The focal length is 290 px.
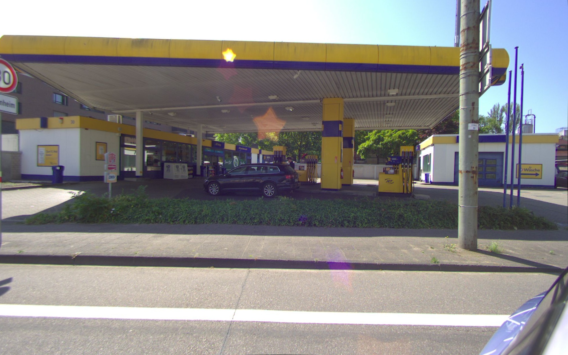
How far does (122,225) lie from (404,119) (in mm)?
20406

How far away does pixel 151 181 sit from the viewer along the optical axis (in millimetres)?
19199

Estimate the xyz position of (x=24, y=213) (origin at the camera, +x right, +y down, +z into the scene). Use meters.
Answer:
(-7.84, 1.17, 9.01)

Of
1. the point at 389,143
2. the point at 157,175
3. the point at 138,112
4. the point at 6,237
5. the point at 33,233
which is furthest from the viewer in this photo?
the point at 389,143

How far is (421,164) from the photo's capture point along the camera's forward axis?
128ft

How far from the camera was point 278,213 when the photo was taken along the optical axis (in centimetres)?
790

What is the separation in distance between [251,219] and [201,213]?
1.34 meters

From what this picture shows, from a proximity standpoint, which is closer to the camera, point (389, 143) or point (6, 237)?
point (6, 237)

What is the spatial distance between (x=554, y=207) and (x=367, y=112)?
10.3 meters

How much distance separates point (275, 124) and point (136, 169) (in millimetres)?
11373

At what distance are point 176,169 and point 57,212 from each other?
14493 mm

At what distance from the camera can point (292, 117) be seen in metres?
21.4

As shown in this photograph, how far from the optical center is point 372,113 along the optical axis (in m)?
19.5

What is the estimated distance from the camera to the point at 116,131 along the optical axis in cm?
1831

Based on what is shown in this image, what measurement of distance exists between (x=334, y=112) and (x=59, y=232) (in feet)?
38.9

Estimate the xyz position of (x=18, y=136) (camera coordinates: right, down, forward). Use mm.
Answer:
(-15938, -2215, 17870)

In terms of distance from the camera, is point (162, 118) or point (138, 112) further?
point (162, 118)

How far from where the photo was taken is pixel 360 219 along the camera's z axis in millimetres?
7705

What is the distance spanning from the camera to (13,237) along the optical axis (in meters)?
5.99

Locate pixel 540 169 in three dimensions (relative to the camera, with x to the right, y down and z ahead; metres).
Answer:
(21.72, -0.39, 24.51)

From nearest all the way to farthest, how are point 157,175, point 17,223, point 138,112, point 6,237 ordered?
point 6,237 < point 17,223 < point 138,112 < point 157,175

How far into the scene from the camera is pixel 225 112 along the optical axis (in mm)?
18660

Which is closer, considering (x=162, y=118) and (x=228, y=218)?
(x=228, y=218)
